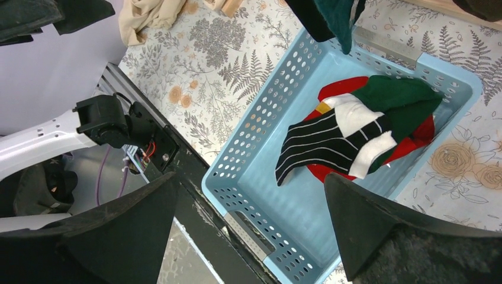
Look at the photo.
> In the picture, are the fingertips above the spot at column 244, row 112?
No.
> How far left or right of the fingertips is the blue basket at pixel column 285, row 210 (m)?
The side offset from the fingertips to the blue basket at pixel column 285, row 210 works out to 0.050 m to the right.
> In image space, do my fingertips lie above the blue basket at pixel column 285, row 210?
Yes.
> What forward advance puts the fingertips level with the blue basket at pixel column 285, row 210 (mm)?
The gripper's remaining advance to be level with the blue basket at pixel column 285, row 210 is 95 mm.
